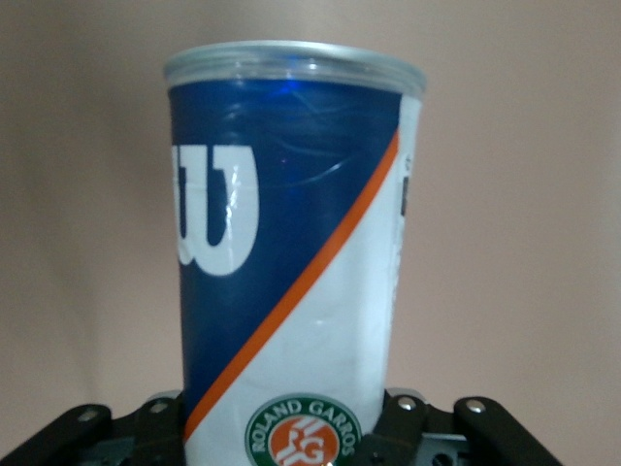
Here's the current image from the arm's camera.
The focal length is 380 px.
What horizontal-and-vertical displacement aligns the gripper with the can? [millimetres]
right by 6 / up by 92

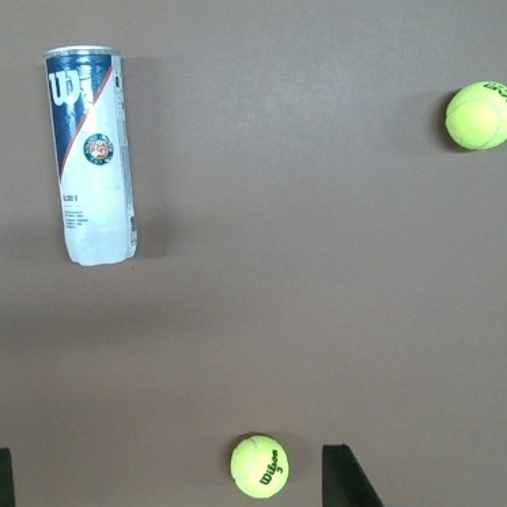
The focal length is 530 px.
What horizontal-and-vertical displacement aligns the gripper with the can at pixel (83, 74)? [millimetres]
left by 97 / up by 196

